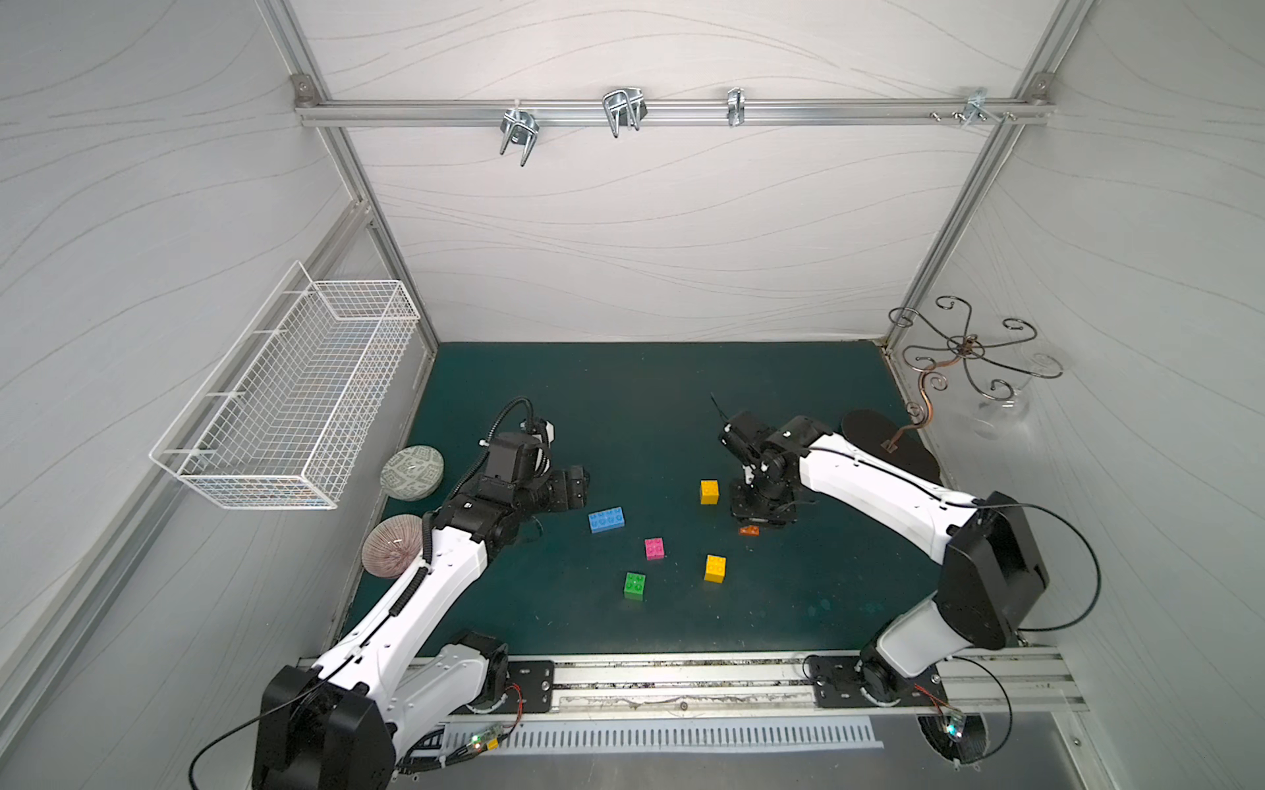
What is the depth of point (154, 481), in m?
0.540
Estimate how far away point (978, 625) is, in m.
0.453
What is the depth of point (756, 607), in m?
0.830
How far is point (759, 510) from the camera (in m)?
0.735
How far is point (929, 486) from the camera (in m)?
0.506
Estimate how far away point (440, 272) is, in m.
1.104
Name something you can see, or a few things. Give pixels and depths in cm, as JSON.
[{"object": "yellow lego brick", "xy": [715, 567], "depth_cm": 83.5}, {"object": "blue long lego brick", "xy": [601, 521], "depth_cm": 91.6}, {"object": "white wire basket", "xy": [278, 418], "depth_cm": 69.3}, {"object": "grey green round plate", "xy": [410, 473], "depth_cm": 97.7}, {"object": "metal scroll cup stand", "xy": [937, 359], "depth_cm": 81.6}, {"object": "white slotted cable duct", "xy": [452, 737], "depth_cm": 71.0}]
